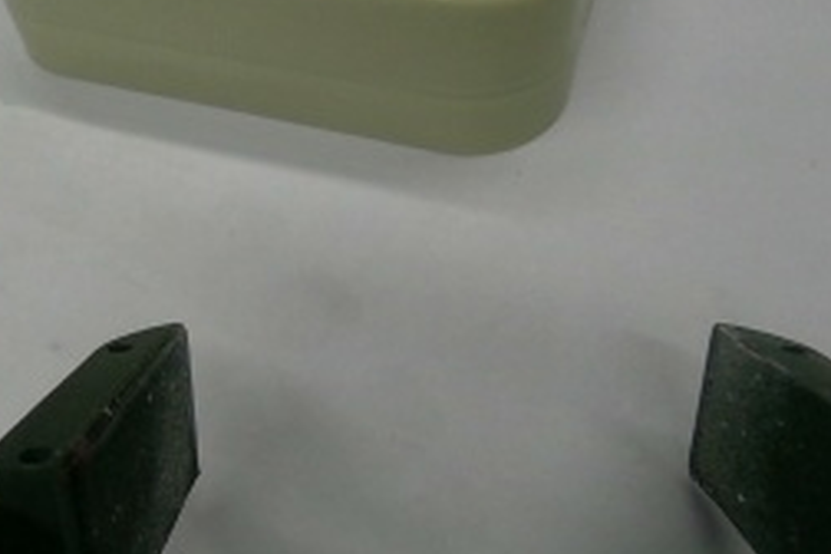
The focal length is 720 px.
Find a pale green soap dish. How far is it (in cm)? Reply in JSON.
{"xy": [413, 54], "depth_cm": 12.3}
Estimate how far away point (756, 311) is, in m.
0.120
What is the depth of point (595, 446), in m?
0.109
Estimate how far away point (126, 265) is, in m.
0.130
